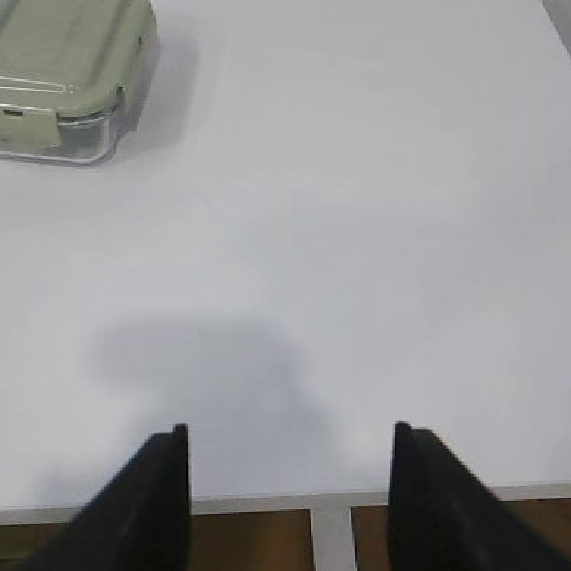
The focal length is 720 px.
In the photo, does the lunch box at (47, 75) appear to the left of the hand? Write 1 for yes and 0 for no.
1
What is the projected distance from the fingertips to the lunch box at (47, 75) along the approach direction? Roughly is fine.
roughly 13in
